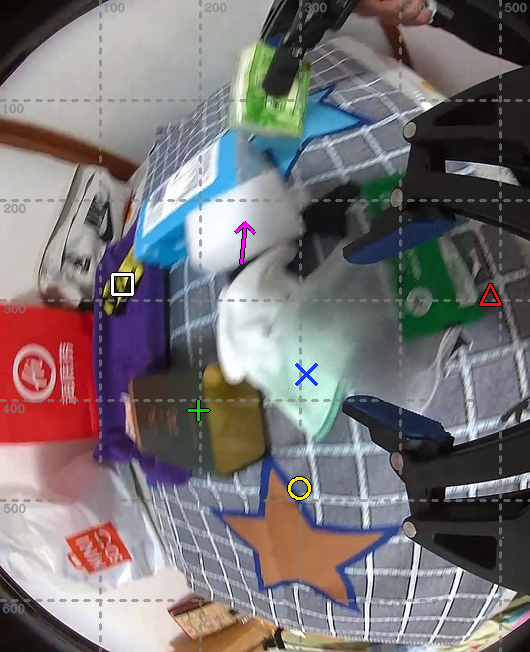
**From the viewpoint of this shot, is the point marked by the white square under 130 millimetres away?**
No

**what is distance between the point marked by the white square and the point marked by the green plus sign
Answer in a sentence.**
It comes to 292 millimetres.

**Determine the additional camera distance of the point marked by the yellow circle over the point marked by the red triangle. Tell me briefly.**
54 millimetres.

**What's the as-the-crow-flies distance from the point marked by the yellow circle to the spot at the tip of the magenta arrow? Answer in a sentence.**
That's roughly 202 millimetres.

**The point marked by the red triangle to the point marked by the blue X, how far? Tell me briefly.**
132 millimetres or so.

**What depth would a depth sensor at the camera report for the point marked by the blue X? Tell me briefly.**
Somewhere near 157 millimetres.

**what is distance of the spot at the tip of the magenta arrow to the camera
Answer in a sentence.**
It's roughly 156 millimetres from the lens.

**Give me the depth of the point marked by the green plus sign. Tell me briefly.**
Somewhere near 149 millimetres.

